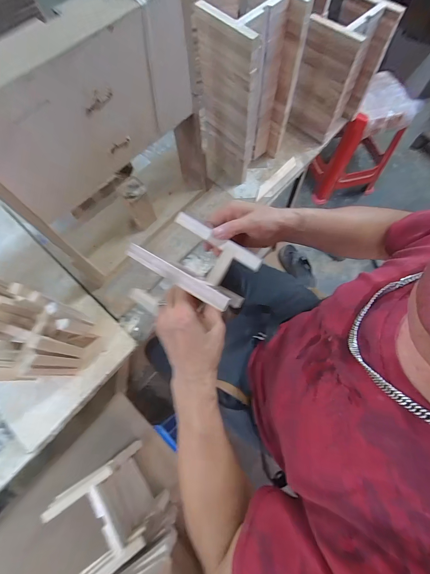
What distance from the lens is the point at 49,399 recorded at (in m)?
0.55

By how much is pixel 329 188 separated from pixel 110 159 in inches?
49.03

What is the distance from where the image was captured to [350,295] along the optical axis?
0.977 feet

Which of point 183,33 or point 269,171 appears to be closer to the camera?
point 183,33

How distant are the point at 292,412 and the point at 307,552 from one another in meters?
0.11

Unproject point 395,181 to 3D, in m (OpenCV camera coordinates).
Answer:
(1.002, -0.586, 1.413)

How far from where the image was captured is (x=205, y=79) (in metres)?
0.56

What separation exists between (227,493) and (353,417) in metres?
0.20

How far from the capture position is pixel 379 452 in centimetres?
17.1

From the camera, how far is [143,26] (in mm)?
334

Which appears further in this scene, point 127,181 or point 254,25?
point 127,181

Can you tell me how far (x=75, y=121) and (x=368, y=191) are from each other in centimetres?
154.5

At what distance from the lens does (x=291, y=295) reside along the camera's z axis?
2.164 ft

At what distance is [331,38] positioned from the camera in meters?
0.57

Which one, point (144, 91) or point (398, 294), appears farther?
point (144, 91)

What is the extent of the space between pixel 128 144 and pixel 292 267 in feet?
3.23

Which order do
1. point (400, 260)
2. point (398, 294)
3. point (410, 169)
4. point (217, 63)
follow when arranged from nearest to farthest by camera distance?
point (398, 294) < point (400, 260) < point (217, 63) < point (410, 169)

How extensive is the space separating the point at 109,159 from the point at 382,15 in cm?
68.7

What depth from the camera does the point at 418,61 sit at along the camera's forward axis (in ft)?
5.09

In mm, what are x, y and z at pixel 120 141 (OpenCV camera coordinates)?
(-158, -243, 426)

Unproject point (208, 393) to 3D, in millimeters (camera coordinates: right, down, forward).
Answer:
(-9, 134, 319)

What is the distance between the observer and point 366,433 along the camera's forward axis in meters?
0.18

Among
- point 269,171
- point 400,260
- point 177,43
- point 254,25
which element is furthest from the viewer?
point 269,171
